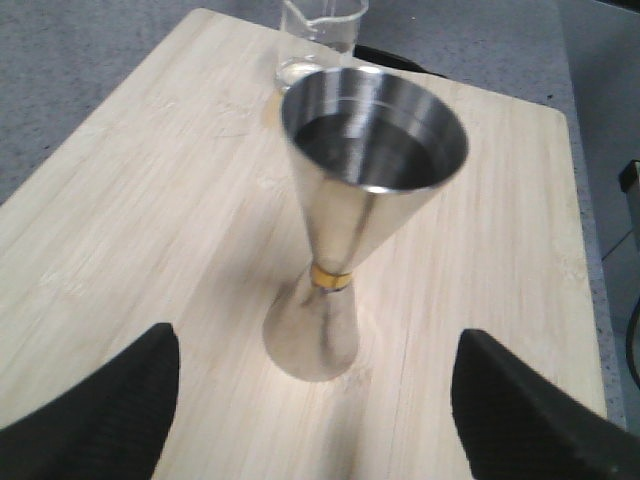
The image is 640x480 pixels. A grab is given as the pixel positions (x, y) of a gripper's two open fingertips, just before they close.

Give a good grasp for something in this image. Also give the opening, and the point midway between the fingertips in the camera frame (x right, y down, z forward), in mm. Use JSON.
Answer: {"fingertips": [[235, 162], [469, 235]], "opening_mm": 73, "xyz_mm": [9, -6, 148]}

